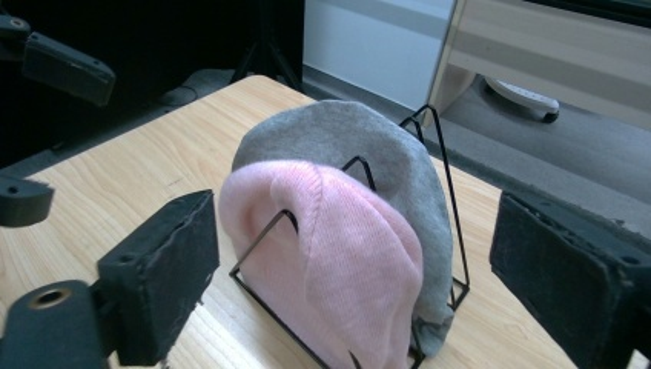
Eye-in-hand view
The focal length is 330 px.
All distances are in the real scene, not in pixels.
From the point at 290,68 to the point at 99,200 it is 125.0 cm.
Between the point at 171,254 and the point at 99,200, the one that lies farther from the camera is the point at 99,200.
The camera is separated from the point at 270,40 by 145.5 cm.
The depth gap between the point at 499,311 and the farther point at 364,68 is 123.3 cm.
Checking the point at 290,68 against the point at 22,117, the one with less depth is the point at 22,117.
